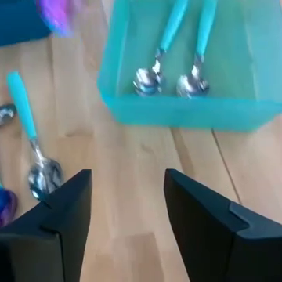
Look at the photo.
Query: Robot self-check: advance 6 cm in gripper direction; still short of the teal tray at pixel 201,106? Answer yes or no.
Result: Yes.
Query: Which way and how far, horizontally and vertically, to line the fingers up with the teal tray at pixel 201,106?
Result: 7.4 cm to the right / 0.2 cm up.
